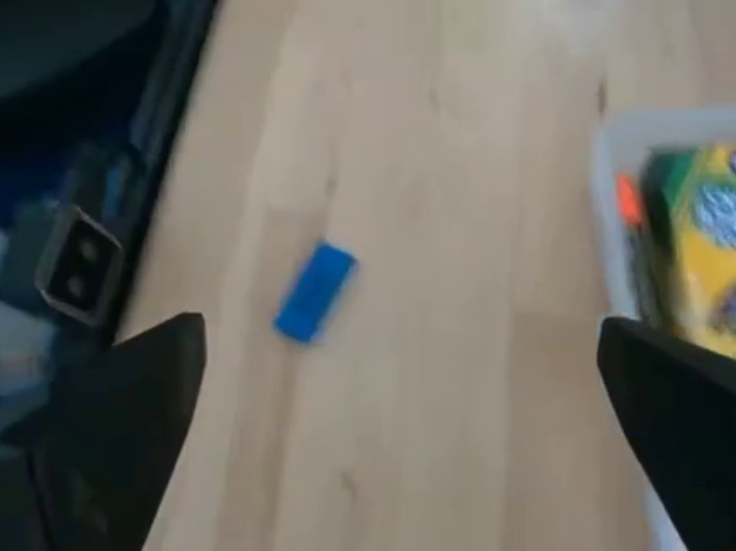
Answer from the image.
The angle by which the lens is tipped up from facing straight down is 22°.
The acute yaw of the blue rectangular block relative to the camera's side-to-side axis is 64°.
